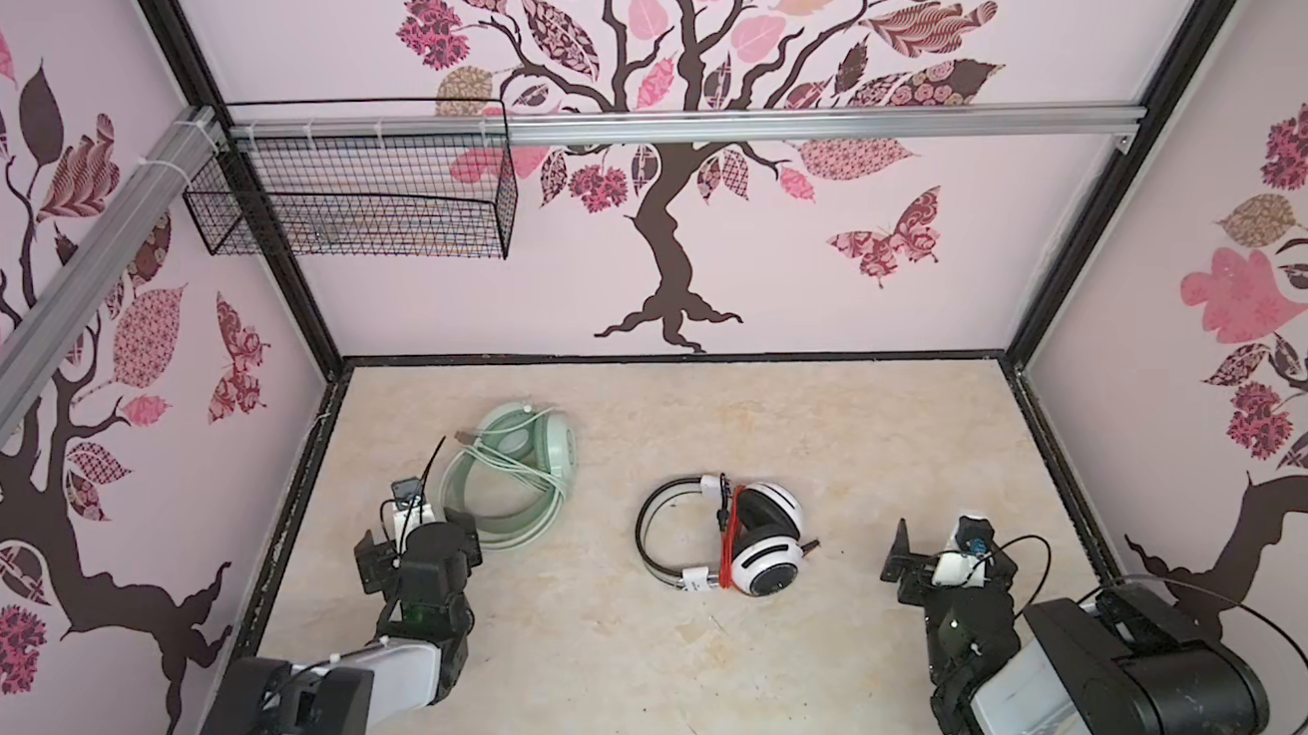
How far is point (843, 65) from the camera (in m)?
0.905
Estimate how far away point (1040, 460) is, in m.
1.108
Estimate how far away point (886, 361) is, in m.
1.240
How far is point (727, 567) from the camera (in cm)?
91.5
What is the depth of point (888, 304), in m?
1.208
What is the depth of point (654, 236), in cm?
111.4
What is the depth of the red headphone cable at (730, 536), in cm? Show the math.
Physical size ≈ 12.8 cm
Endpoints: (724, 586), (735, 487)
Size in pixels = sqrt((735 - 724)^2 + (586 - 487)^2) = 100 px
Focal length ≈ 720 px
Distance from the camera = focal length * physical size / size in pixels = 720 * 12.8 / 100 = 92.2 cm
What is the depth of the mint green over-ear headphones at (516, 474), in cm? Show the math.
Physical size ≈ 17.3 cm
Endpoints: (470, 436), (563, 512)
Size in pixels = sqrt((563 - 470)^2 + (512 - 436)^2) = 120 px
Distance from the camera = focal length * physical size / size in pixels = 720 * 17.3 / 120 = 103.8 cm
